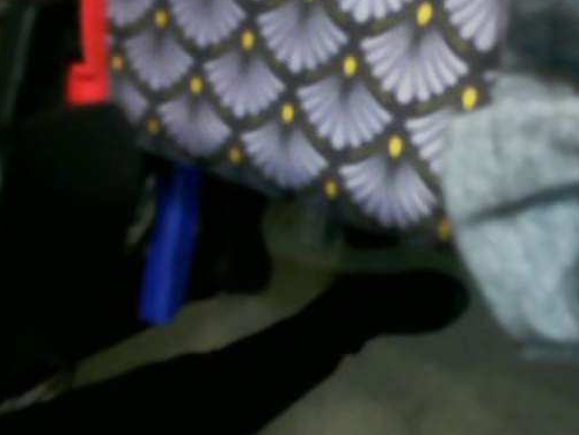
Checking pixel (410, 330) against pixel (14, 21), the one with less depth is pixel (14, 21).
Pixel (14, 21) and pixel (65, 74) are 1.0 in apart.
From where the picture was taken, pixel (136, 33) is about 9.3 in away.
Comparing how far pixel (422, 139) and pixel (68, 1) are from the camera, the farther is pixel (68, 1).
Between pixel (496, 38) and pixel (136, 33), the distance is 5.3 in.
